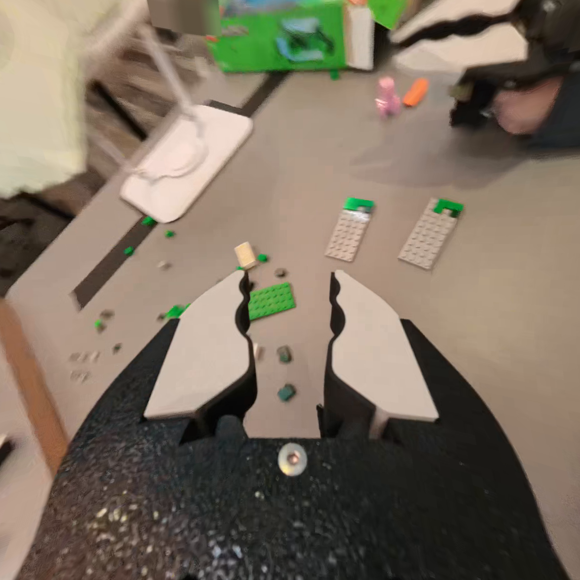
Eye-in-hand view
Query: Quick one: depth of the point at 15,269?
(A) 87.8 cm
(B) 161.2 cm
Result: B
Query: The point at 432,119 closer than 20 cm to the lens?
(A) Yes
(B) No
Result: B
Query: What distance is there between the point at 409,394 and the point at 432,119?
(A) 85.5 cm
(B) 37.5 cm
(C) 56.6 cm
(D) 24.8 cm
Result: B
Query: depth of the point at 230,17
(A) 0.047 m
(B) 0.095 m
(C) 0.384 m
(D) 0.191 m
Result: C
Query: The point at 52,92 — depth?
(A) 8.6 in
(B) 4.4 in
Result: A
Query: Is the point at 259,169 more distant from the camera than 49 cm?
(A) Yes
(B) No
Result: B
